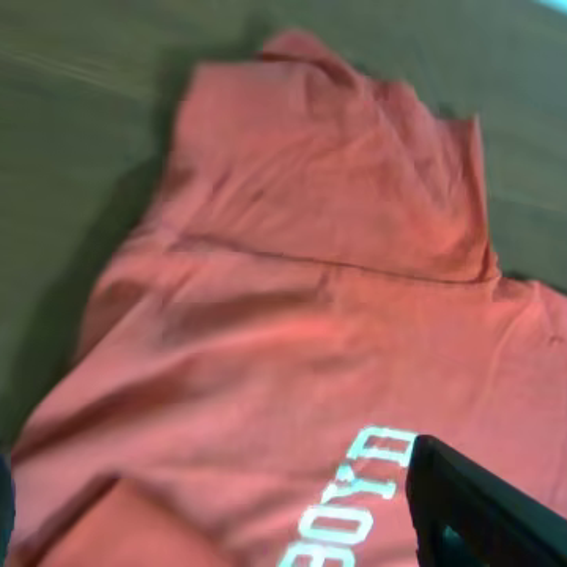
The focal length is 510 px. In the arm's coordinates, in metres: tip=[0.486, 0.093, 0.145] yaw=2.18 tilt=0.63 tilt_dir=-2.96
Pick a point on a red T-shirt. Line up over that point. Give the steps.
Red T-shirt: pixel (312, 329)
Where the gripper would land: (117, 388)
Offset right in the picture: about 0.105 m
Offset up in the picture: about 0.029 m
Picture right, in the arm's axes = (cos(yaw), sin(yaw)) = (cos(2.18), sin(2.18)) = (-0.572, 0.820)
Picture up, in the arm's axes = (-sin(yaw), cos(yaw)) = (-0.820, -0.572)
Move = offset right * picture right + offset up * picture up = 0.105 * (-0.572, 0.820) + 0.029 * (-0.820, -0.572) = (-0.084, 0.070) m
Goal = tip + move = (0.486, 0.093) + (-0.084, 0.070) = (0.402, 0.163) m
Distance to move = sqrt((-0.084)^2 + 0.070^2) = 0.109 m
Lined up before moving (within 0.02 m)? 0.109 >= 0.02, so no
